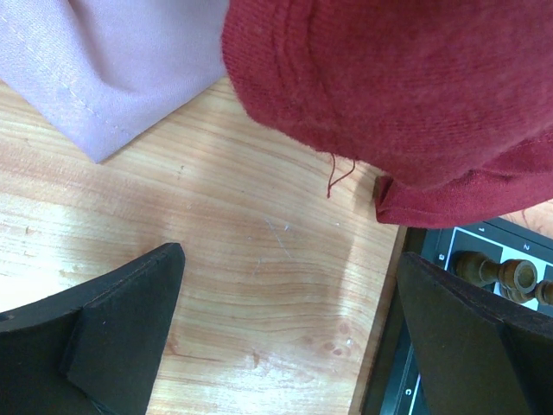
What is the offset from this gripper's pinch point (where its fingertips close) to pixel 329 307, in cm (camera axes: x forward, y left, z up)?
(2.4, -2.0, -2.7)

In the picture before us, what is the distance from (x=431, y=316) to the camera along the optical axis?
108mm

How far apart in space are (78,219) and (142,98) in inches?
2.08

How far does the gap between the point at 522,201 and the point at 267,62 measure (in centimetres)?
15.3

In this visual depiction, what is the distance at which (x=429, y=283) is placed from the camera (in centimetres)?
11.1

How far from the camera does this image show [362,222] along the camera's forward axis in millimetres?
180

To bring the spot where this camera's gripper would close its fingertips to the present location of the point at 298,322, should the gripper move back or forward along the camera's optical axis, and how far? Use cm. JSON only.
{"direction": "forward", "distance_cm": 2.0}

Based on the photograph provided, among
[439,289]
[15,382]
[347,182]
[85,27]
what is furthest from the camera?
[347,182]

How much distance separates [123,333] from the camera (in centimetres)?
10.0

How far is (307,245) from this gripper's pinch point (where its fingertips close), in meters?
0.024

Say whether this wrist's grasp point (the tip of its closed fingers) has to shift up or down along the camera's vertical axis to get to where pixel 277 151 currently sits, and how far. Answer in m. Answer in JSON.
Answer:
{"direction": "up", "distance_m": 0.045}

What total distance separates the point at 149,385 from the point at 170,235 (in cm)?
5.8

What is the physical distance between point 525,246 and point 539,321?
13.2 cm

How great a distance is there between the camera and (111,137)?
0.456ft

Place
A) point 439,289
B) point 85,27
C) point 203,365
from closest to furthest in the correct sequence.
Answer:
1. point 439,289
2. point 85,27
3. point 203,365

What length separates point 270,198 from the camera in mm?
168

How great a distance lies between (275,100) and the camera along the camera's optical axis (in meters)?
0.069

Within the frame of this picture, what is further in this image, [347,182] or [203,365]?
[347,182]

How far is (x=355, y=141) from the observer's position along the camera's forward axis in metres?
0.065

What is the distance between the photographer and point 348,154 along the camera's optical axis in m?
0.072

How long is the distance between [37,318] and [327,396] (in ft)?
0.451

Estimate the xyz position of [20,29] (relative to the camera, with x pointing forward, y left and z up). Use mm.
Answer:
(121, 81, 56)

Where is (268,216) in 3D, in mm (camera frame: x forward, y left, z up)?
(167, 3, -4)

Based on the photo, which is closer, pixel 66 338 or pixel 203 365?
pixel 66 338

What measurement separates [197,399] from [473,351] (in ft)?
0.383

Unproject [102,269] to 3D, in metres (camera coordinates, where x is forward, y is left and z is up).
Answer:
(0.148, 0.068, -0.024)

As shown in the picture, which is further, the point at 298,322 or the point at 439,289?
the point at 298,322
